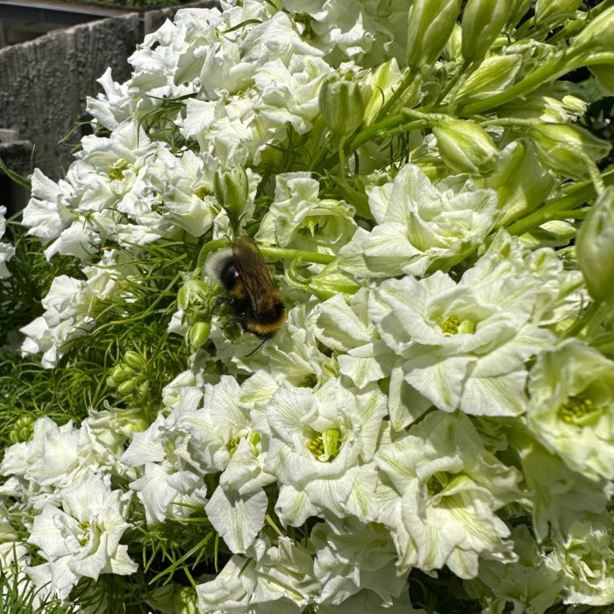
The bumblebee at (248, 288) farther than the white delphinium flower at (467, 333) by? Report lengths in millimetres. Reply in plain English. The bumblebee at (248, 288) sits 30 mm further back.
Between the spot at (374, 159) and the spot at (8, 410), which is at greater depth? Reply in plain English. That's the spot at (8, 410).
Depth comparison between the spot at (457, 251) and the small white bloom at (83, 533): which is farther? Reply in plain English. The small white bloom at (83, 533) is further.
